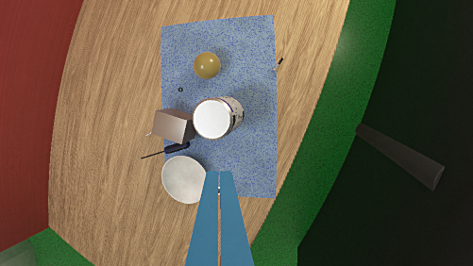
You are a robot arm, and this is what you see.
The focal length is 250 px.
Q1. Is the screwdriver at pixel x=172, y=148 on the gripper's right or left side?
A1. Left

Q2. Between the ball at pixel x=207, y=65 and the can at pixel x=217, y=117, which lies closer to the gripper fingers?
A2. The can

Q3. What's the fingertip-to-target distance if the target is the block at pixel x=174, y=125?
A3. 15.0 in

